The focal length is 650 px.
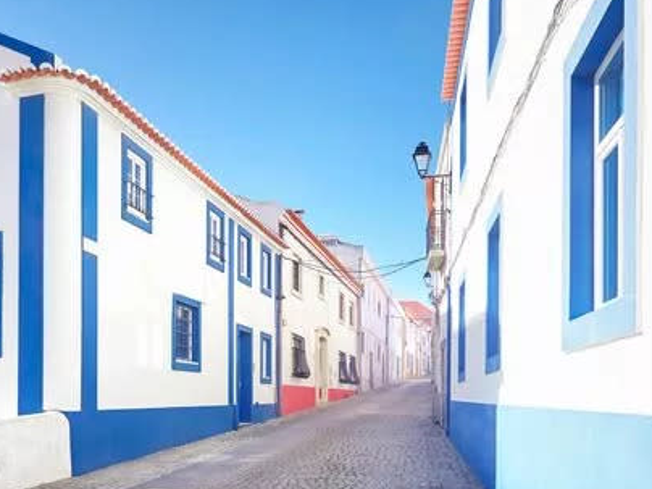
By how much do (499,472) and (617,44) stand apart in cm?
416

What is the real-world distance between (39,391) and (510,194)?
643 cm

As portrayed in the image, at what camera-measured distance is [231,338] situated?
15.8 metres

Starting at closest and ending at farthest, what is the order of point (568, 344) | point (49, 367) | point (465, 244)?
point (568, 344) < point (49, 367) < point (465, 244)

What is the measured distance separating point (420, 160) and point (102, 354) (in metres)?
7.03

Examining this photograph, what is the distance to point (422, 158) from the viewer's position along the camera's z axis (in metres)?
13.0

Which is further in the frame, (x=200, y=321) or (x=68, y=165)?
(x=200, y=321)

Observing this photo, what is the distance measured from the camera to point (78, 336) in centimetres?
884

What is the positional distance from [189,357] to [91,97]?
5992mm

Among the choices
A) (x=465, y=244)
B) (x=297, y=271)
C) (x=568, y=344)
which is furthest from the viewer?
(x=297, y=271)

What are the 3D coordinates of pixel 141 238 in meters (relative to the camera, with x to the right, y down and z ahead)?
(-3.27, -0.11, 11.19)

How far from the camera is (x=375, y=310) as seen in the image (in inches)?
1579

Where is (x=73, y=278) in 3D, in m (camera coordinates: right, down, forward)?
(-3.63, 0.48, 8.93)

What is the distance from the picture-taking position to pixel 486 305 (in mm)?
8017

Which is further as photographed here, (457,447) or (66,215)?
(457,447)

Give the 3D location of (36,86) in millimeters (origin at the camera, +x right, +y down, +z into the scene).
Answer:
(-4121, -2236, 9069)

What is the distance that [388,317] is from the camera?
46202mm

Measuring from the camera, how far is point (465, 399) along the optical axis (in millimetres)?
9793

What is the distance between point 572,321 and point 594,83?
4.97ft

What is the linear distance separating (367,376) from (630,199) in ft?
111

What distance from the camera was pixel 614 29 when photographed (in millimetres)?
3834

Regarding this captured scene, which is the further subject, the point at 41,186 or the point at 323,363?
the point at 323,363

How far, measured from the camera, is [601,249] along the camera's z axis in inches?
160
